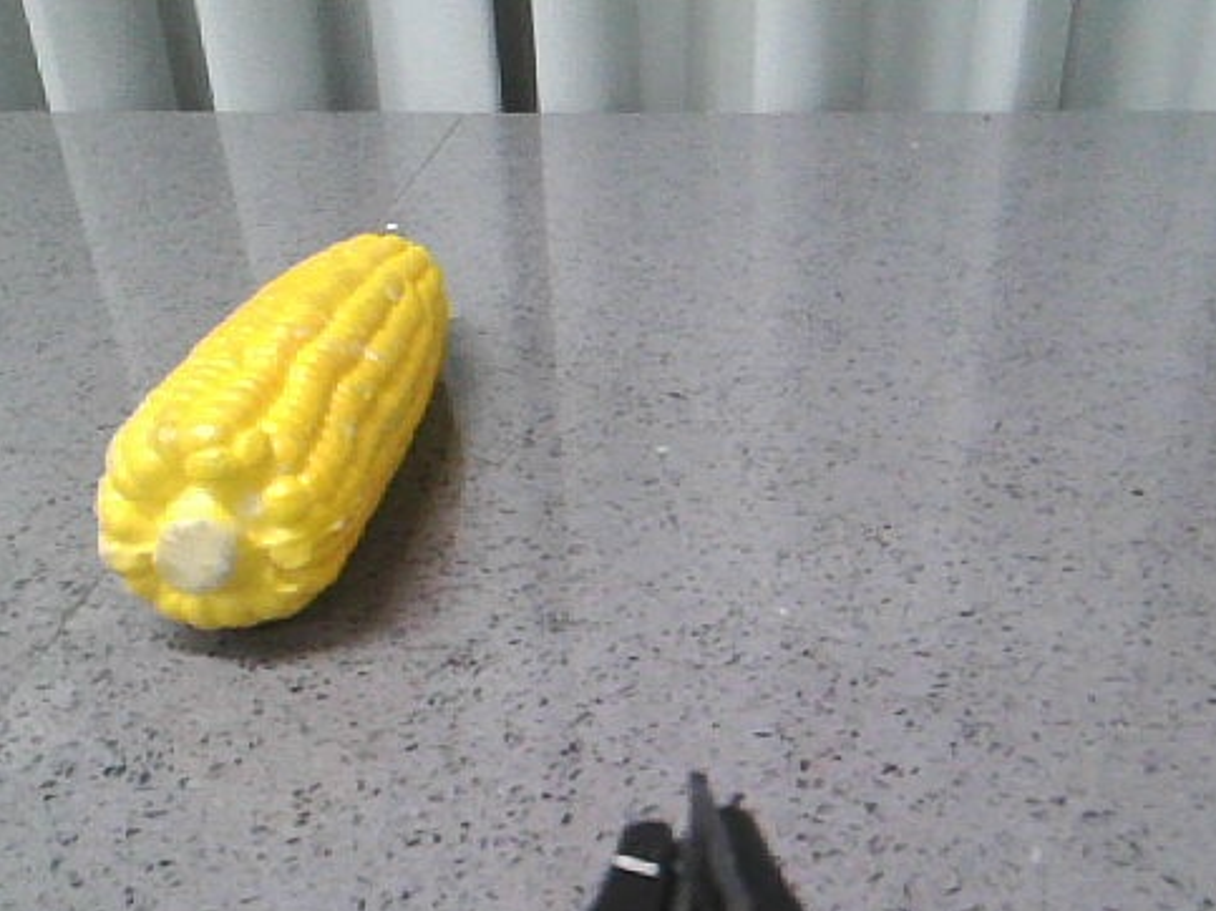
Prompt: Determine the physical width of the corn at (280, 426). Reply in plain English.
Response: Close to 2.1 inches.

